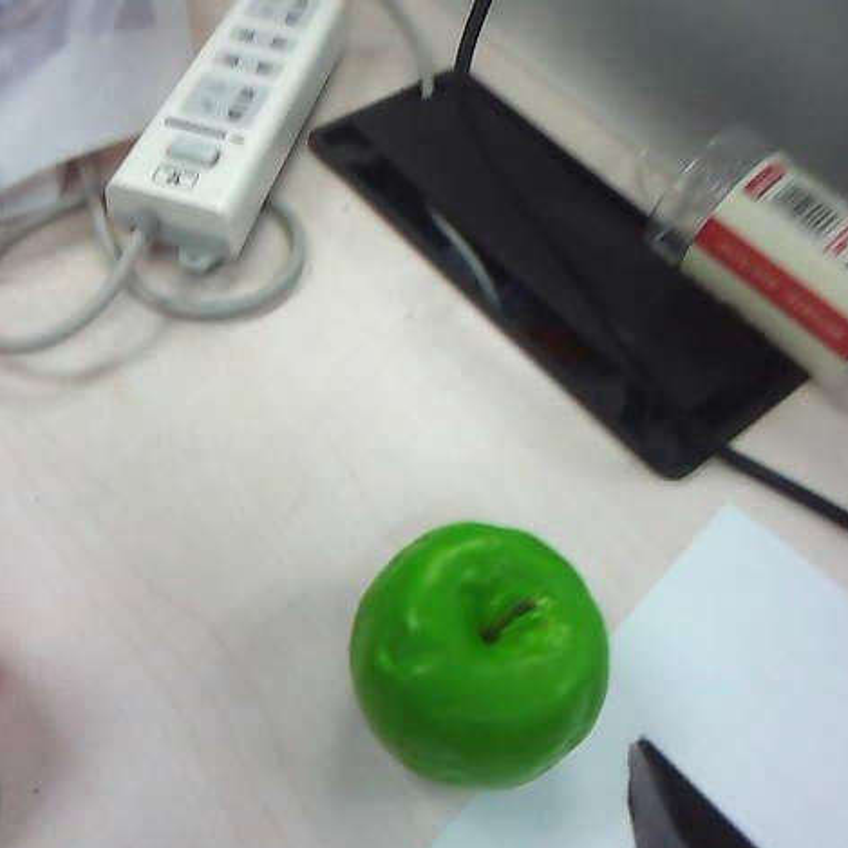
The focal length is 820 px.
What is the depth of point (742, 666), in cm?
30.8
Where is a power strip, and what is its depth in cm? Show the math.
Pixel: (196, 179)
Opposite edges: (183, 77), (290, 149)
Span in pixels = √((290 - 183)² + (149 - 77)²) = 129 px
Actual span ≈ 6.1 cm
Depth = focal length · actual span / span in pixels = 820 · 6.1 / 129 = 38.8 cm
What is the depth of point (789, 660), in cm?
31.0
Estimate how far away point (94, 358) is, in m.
0.363
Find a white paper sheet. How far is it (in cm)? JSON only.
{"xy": [805, 718], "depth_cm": 29.9}
